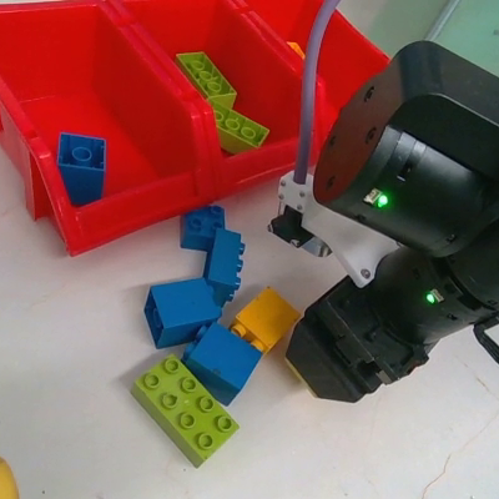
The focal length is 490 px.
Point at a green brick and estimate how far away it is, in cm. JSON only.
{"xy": [196, 423], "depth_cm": 28.9}
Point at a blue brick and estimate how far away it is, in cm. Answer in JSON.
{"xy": [182, 306], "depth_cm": 31.6}
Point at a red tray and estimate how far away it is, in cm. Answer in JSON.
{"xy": [82, 67], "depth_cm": 41.0}
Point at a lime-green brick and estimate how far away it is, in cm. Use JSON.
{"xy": [241, 134], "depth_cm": 43.1}
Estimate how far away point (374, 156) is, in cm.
17.5
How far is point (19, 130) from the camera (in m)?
0.29
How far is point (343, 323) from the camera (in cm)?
27.0
